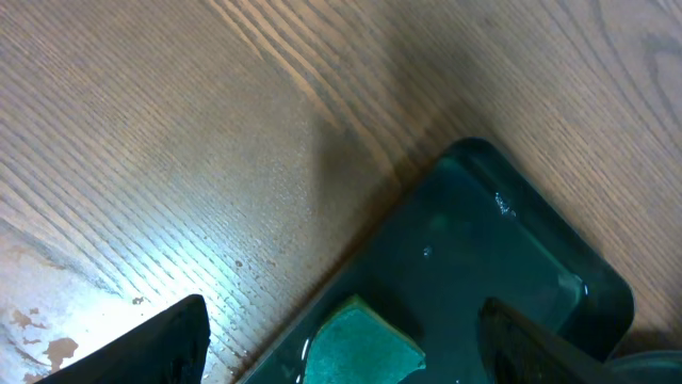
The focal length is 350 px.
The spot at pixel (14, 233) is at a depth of 21.9 cm.
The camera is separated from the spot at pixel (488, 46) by 27.9 cm.
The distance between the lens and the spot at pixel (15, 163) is 22.0 cm.
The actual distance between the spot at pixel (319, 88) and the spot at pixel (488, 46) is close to 14.4 cm.
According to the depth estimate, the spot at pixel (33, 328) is 21.9 cm from the camera.
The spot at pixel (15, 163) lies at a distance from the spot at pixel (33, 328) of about 10.6 cm.
